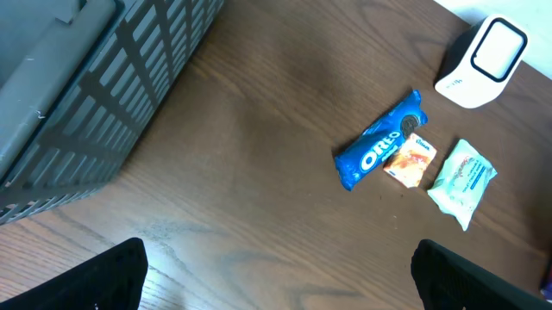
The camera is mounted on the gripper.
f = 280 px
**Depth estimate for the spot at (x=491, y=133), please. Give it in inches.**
20.0

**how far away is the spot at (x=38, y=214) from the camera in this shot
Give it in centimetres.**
33.2

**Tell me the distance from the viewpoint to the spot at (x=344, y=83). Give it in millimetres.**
449

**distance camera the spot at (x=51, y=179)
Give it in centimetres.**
17.5

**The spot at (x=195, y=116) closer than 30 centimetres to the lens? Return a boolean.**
False

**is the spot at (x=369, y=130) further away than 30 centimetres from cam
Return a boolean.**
True

